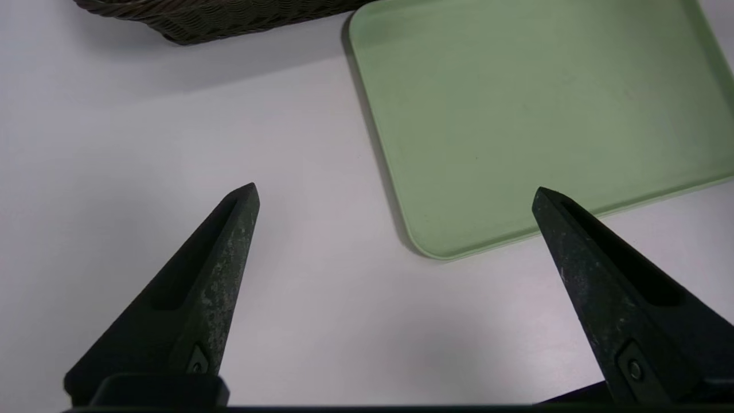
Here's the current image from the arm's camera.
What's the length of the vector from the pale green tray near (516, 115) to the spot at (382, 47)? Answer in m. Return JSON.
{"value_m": 0.153}
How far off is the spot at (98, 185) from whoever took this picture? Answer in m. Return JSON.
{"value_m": 0.336}
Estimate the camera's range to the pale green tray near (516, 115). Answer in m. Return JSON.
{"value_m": 0.371}
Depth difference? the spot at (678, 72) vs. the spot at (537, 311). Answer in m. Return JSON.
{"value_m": 0.054}
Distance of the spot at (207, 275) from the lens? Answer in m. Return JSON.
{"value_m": 0.083}
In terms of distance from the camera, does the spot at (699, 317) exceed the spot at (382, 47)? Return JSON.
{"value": false}
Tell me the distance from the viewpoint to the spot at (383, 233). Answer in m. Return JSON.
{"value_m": 0.343}
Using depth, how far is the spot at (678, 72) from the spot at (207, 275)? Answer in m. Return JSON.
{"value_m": 0.508}
